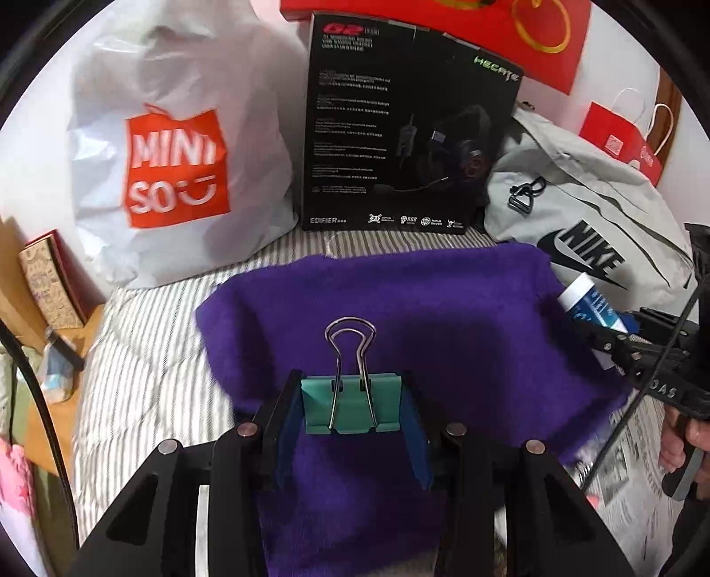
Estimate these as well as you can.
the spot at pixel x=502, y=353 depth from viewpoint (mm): 211
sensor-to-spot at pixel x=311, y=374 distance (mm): 187
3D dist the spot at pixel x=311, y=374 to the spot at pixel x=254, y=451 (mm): 119
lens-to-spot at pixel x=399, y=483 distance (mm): 144
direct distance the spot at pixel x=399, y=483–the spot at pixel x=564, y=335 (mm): 232
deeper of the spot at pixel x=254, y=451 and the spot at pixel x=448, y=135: spot at pixel x=448, y=135
